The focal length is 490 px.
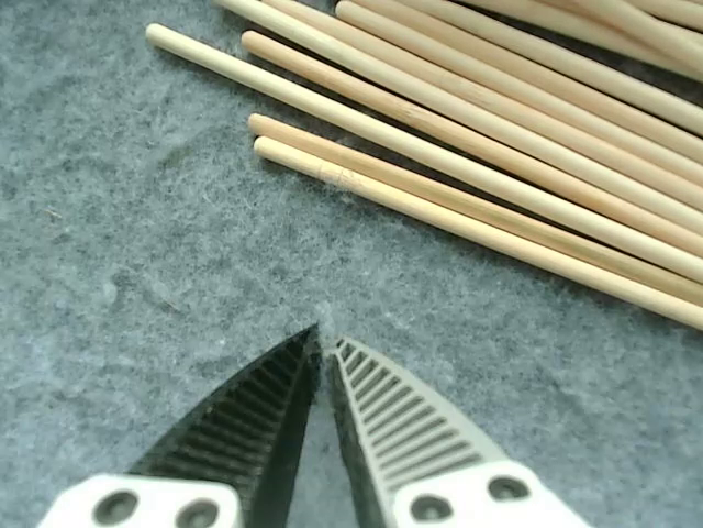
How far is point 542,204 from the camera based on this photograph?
130 millimetres

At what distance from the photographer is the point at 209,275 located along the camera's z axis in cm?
14.1

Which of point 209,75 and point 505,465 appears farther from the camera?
point 209,75

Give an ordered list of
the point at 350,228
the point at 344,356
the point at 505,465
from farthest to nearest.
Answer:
the point at 350,228 > the point at 344,356 > the point at 505,465

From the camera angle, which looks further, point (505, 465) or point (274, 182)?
point (274, 182)

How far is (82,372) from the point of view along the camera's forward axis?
0.467 feet

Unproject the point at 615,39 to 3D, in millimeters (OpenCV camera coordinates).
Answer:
(70, -59, 132)

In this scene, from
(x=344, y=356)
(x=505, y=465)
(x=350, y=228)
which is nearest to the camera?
(x=505, y=465)

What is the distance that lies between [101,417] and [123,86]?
9.6 centimetres

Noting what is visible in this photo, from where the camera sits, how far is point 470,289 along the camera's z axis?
13.4 centimetres

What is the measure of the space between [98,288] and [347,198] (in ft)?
0.25

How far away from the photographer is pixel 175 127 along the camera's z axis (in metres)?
0.15

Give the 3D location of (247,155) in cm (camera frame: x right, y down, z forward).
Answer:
(-3.0, -3.1, 14.3)

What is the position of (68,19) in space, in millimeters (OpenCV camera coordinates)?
(-87, -75, 152)

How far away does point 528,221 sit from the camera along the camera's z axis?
5.14 inches

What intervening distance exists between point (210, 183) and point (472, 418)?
98 mm

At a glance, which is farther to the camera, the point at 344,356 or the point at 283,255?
the point at 283,255

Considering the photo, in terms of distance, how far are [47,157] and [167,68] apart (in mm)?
45

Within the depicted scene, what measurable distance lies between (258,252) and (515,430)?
0.276 feet

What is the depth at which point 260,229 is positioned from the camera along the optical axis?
14.1 centimetres

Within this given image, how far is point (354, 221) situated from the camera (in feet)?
0.46

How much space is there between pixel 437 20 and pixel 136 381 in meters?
0.13

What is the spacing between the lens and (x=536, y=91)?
0.431 ft
